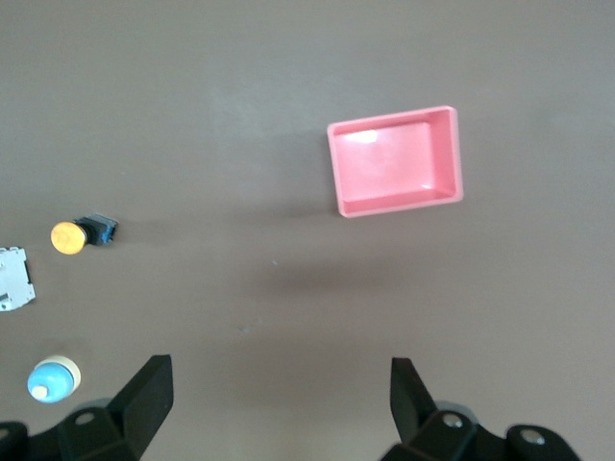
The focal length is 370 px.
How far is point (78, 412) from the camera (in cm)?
10.6
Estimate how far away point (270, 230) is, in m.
0.517
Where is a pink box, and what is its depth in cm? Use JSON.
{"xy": [396, 160], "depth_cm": 49.8}
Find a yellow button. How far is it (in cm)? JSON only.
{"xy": [69, 237], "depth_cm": 43.9}
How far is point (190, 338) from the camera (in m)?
0.547
